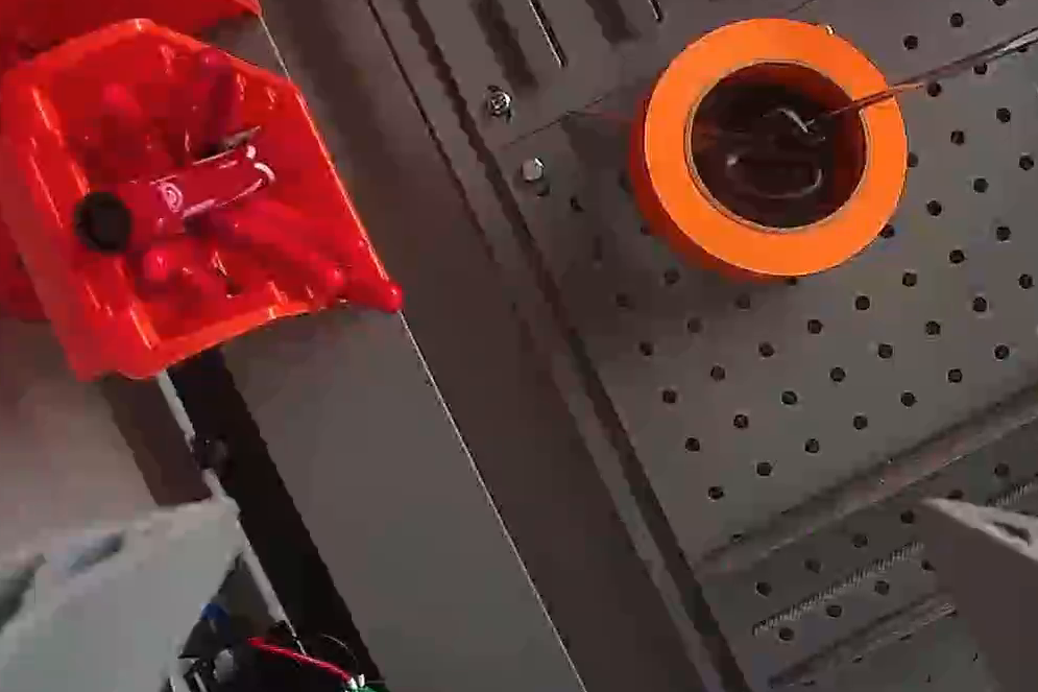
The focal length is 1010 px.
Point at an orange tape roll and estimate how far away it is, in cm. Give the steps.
Location: (764, 206)
Endpoints: (631, 148), (906, 148)
Apparent size = 906 − 631 = 275 px
Physical size ≈ 12.3 cm
Distance from the camera = focal length × physical size / apparent size = 1010 × 12.3 / 275 = 45.2 cm
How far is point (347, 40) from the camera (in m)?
0.489
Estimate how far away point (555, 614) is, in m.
0.495
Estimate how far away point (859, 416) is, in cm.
48.1
